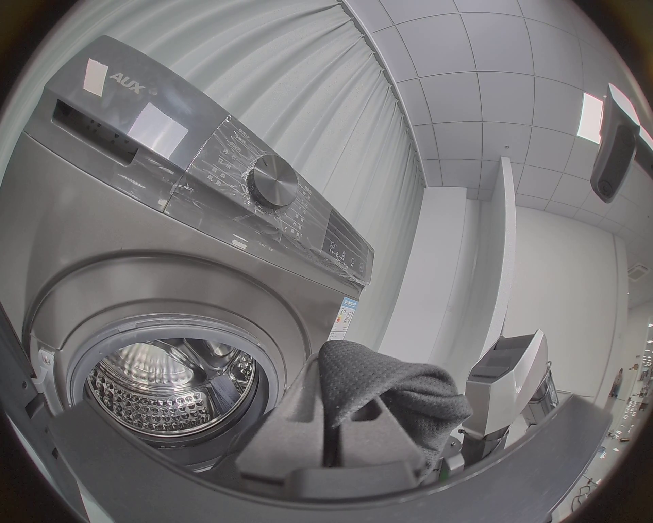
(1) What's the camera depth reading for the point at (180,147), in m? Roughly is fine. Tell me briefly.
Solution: Estimated at 0.1 m.
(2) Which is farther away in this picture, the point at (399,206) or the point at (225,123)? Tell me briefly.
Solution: The more distant is the point at (399,206).
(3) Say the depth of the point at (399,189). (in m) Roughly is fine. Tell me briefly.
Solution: Around 1.8 m.
